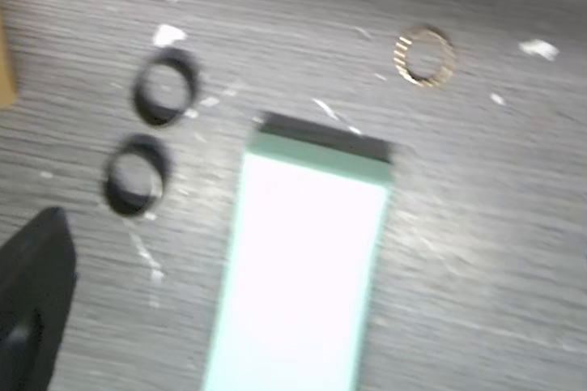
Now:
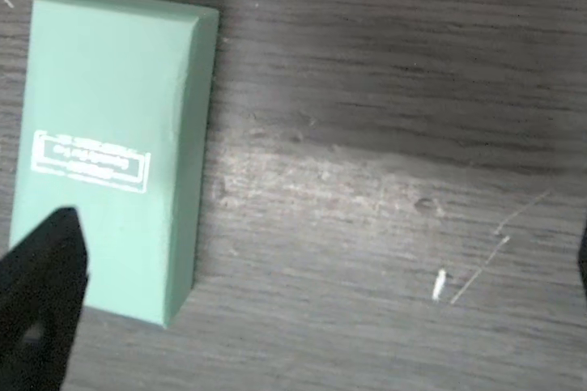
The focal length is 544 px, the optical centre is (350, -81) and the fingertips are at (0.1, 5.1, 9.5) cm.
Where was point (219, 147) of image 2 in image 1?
[381, 278]
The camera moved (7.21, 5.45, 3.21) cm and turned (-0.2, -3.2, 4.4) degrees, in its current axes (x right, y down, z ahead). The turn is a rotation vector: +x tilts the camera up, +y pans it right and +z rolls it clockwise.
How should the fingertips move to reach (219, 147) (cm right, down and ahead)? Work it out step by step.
In image 1: (381, 278)
Lens distortion: small
With the camera's turn undone = (381, 278) rotated by (0.2, 3.2, -4.4) degrees = (439, 273)
Disparity in x = 439 − 219 = 220 px
Pixels from centre = 439 − 350 = 89 px
Depth = (focal length × move right − pixels from centre × move ahead) ÷ disparity = (544 × 7.21 − 89 × 3.21) ÷ 220 = (3922.24 − 285.69) ÷ 220 = 3636.55 ÷ 220 = 16.5 cm
Right of the camera ≈ -4.0 cm
Down from the camera ≈ 6.4 cm
From the fingertips = (right, down, depth) − fingertips = (-4.0, 6.4, 16.5) − (0.1, 5.1, 9.5) = (-4.1, 1.3, 7.0) cm
If I closed now, would that point be between the fingertips? no
